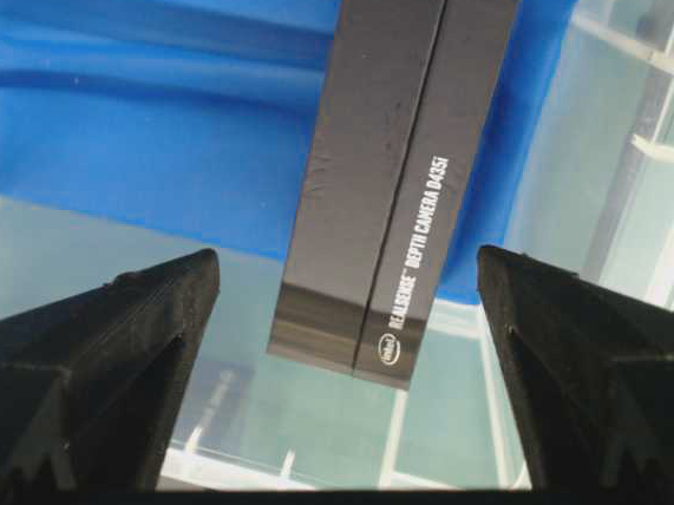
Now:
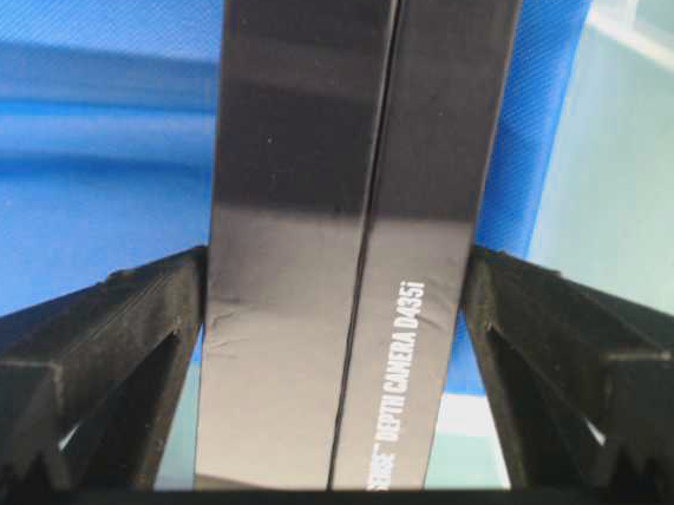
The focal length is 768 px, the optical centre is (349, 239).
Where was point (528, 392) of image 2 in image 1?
on the gripper
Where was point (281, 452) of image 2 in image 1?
[330, 267]
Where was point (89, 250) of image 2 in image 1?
[196, 162]
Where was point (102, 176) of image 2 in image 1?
[214, 107]
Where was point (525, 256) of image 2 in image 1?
[516, 191]
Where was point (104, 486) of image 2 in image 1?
on the gripper
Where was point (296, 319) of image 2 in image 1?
[351, 172]
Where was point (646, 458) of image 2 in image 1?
on the gripper
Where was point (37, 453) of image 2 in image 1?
on the gripper
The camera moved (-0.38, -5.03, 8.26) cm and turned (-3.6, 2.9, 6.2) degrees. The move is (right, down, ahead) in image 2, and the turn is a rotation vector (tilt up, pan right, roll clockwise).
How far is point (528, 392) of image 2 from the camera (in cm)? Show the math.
Match in image 1: it moves with the camera, so can't triangulate
Depth by eye ≈ 13.0 cm
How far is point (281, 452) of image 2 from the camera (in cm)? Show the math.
Match in image 1: (330, 267)
Lens distortion: small
Without the rotation = (330, 267) rotated by (3.6, -2.9, -6.2) degrees = (292, 223)
Disparity in y = 223 - 452 = -229 px
Pixels from centre = 223 - 239 = -16 px
Depth = (focal length * move down - pixels from centre * move ahead) / disparity = (768 * (-5.03) - (-16) * 8.26) / (-229) = (-3863.04 - (-132.16)) / (-229) = -3730.88 / (-229) = 16.3 cm
